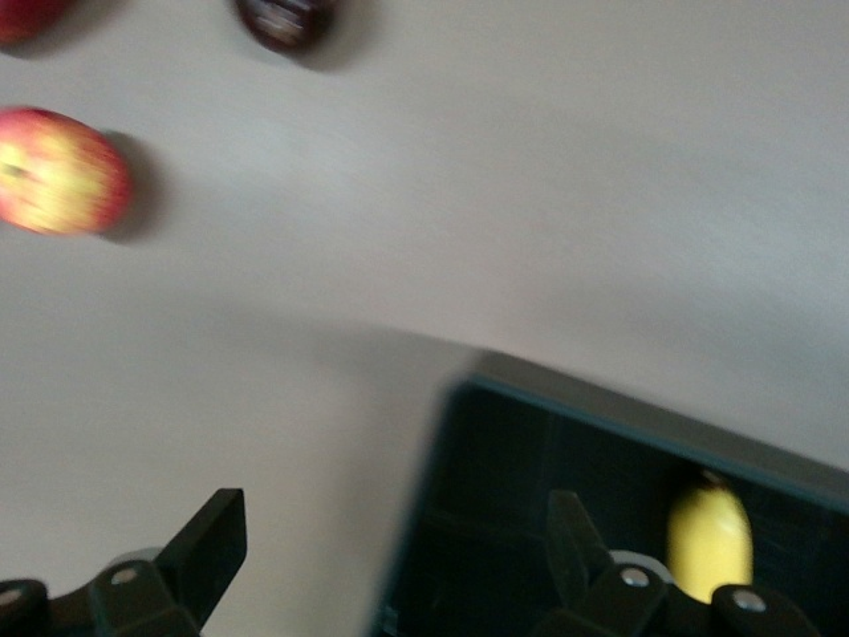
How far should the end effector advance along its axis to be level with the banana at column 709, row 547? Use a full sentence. In the pointing direction, the distance still to close between the jaws and the banana at column 709, row 547 is 4.5 in.
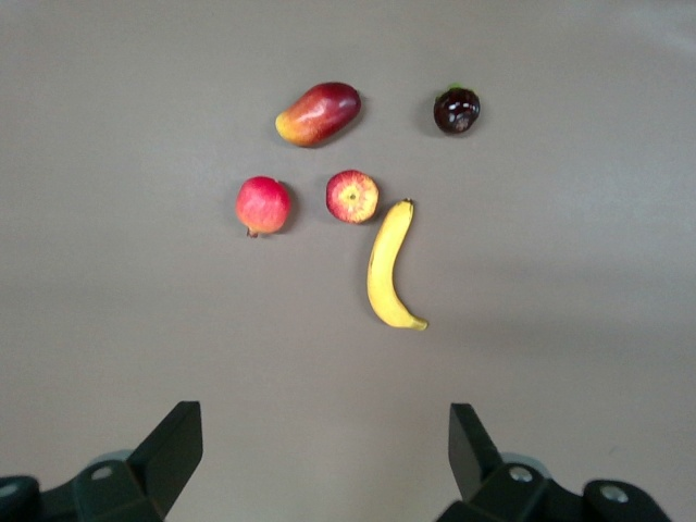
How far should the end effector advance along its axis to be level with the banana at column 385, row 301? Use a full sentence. In the pointing direction, the distance still to close between the jaws and the banana at column 385, row 301 is 17.3 in.
